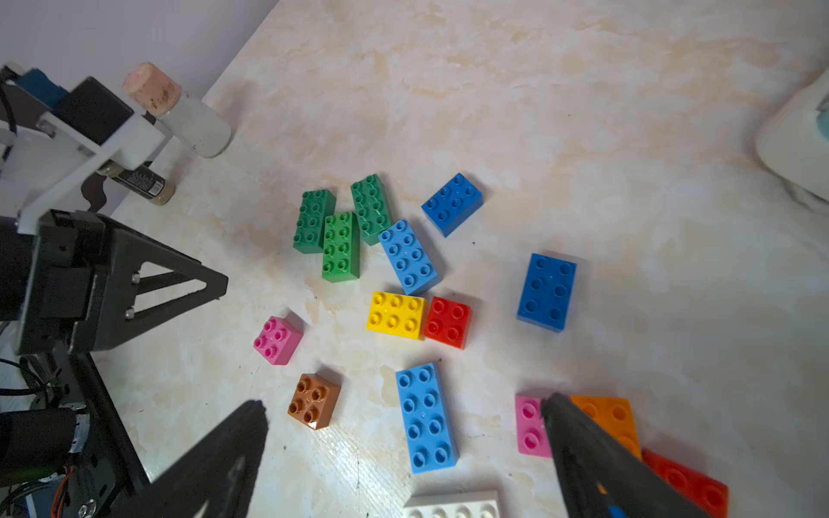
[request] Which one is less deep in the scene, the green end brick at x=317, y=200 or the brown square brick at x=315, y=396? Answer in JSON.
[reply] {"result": "brown square brick"}
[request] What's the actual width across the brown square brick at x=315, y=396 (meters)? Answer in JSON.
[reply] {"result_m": 0.04}
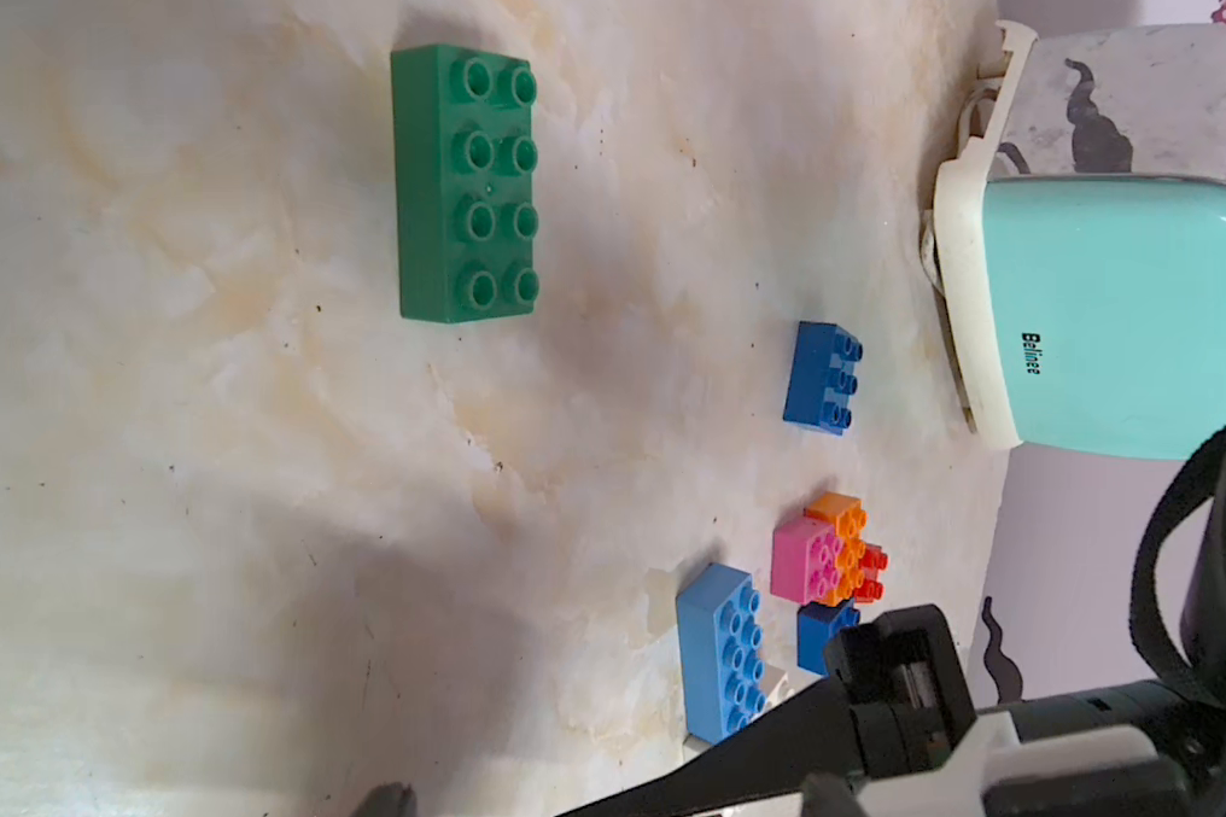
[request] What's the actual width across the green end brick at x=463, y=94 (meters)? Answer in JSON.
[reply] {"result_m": 0.03}
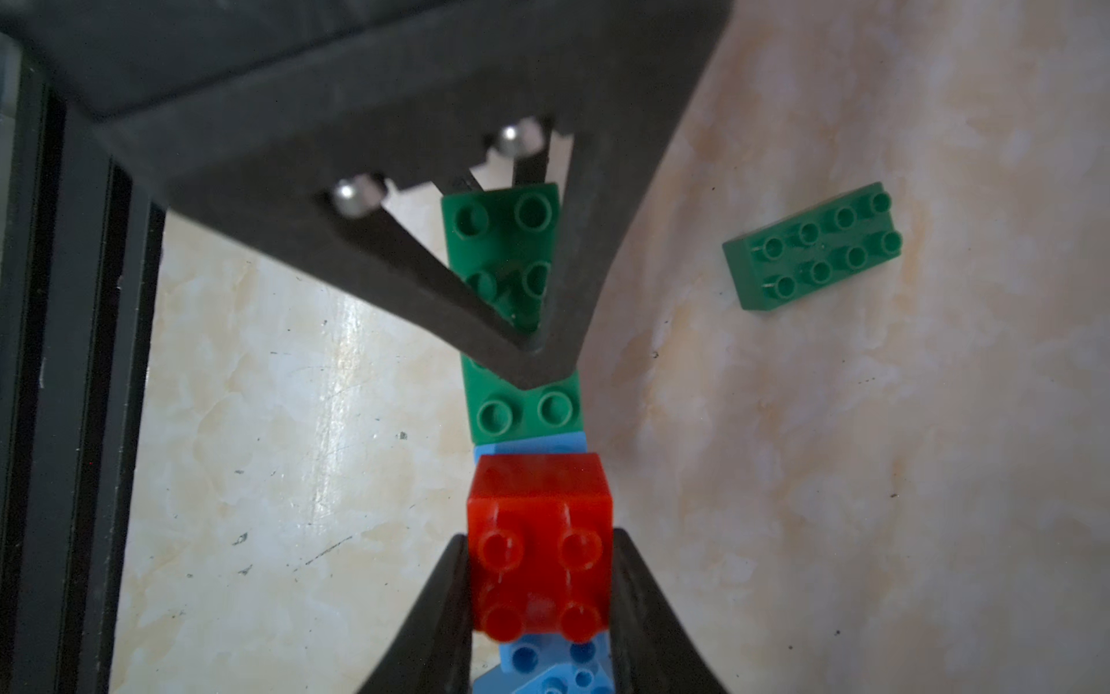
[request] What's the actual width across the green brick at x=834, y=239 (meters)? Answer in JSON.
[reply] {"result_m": 0.03}
